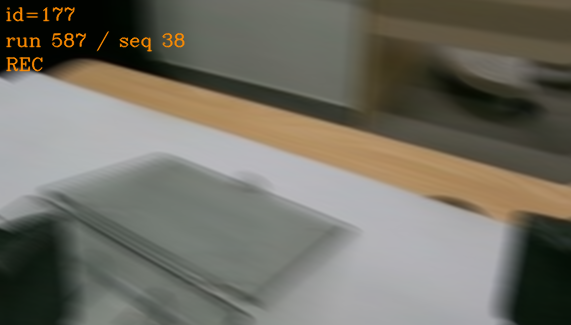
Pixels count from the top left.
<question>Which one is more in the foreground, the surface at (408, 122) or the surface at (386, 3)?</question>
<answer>the surface at (386, 3)</answer>
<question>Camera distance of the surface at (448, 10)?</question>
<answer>~1.34 meters</answer>
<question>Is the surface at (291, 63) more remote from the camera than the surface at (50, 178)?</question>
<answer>yes</answer>
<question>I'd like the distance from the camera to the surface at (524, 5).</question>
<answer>~1.26 meters</answer>
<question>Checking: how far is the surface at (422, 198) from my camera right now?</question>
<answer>~0.37 meters</answer>
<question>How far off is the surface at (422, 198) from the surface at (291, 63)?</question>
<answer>~1.28 meters</answer>
